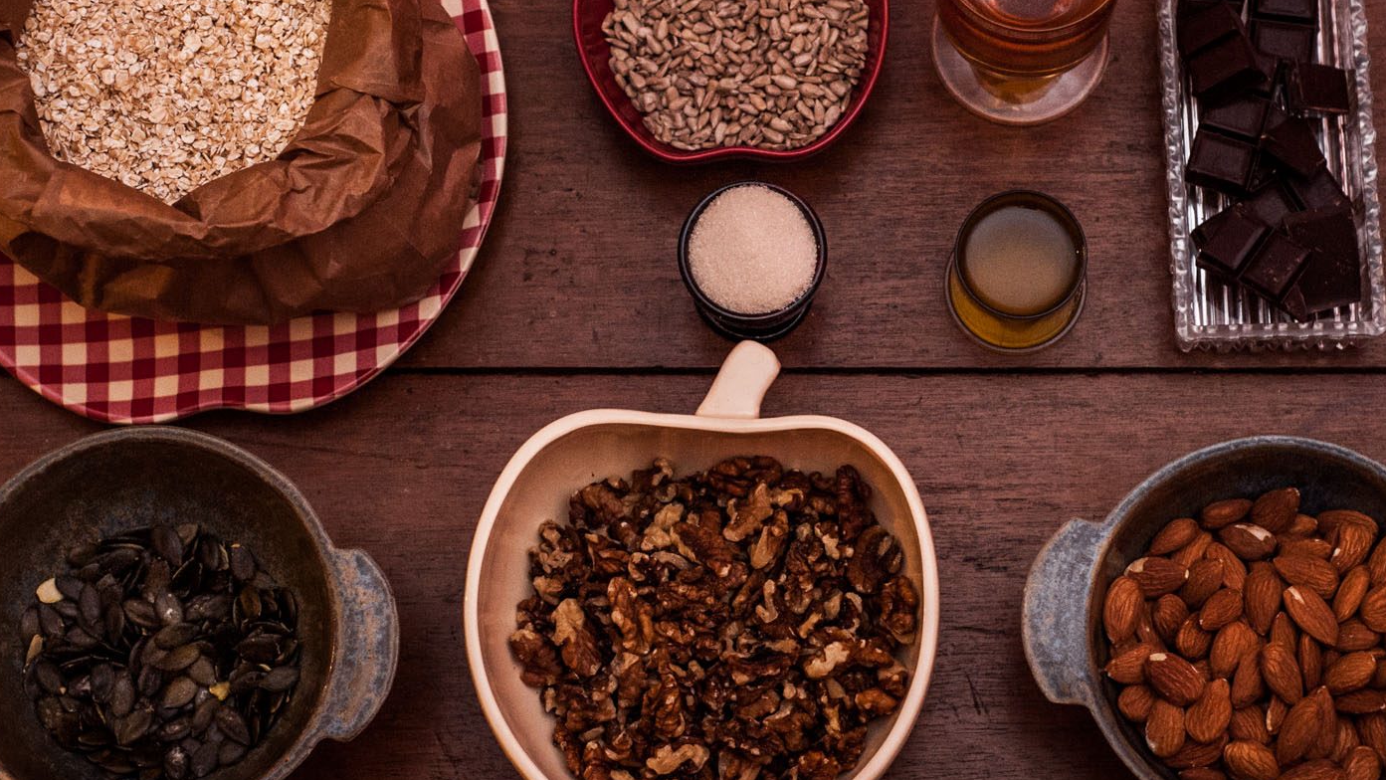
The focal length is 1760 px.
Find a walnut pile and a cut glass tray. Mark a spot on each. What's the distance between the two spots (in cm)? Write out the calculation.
Walnut pile: pixel (717, 634), depth ≈ 59.9 cm
Cut glass tray: pixel (1335, 136), depth ≈ 64.8 cm
Gap in the image plane ≈ 28.6 cm
Depth gap = 64.8 − 59.9 = 4.9 cm
Distance = √(gap in the image plane² + depth gap²) = √(28.6² + 4.9²) = 29.0 cm
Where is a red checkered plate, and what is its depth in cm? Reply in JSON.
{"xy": [214, 352], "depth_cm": 63.8}
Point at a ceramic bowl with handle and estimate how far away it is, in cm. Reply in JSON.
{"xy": [1324, 481], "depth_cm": 60.0}
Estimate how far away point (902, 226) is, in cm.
65.2
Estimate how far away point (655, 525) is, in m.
0.604
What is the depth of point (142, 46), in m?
0.603
